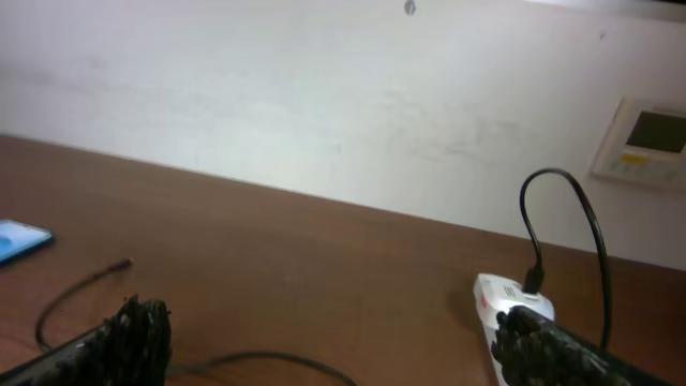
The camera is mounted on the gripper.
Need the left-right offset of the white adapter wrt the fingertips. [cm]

16.2 right

